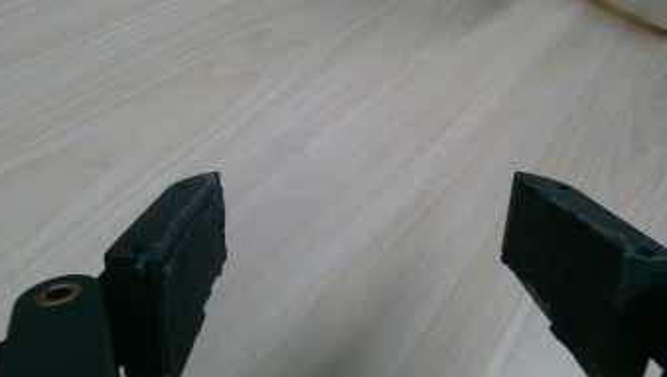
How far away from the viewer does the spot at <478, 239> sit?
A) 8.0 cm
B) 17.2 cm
B
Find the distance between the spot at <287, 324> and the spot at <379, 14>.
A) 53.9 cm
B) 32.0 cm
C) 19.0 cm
C
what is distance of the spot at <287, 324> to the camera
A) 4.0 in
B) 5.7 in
B
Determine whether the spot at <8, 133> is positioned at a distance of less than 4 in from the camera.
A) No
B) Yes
A
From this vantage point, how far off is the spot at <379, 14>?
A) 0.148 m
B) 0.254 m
B
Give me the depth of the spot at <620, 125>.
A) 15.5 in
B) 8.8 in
B
